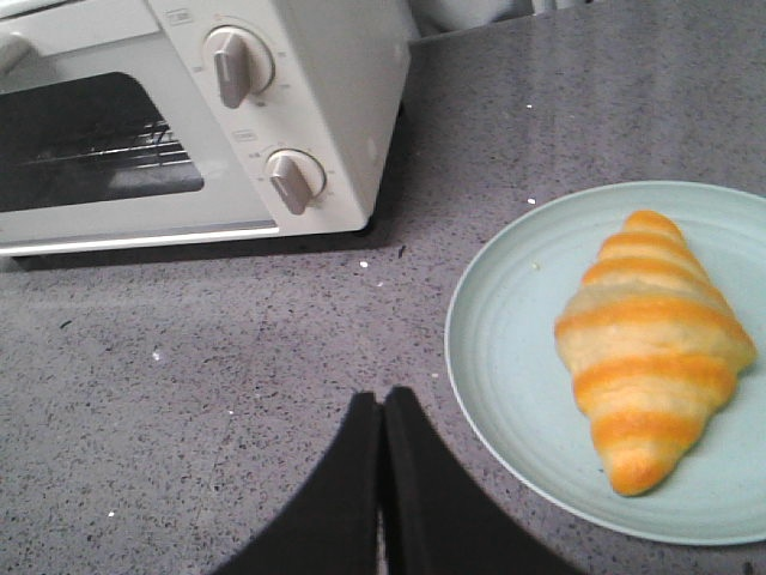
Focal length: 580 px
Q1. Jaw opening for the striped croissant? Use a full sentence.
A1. To fit around the striped croissant, the fingers should spread 0.081m.

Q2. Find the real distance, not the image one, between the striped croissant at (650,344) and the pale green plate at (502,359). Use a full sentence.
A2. The distance separating the striped croissant and the pale green plate is roughly 0.083m.

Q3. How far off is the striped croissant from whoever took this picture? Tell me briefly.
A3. The striped croissant appears at a camera distance of 0.254m.

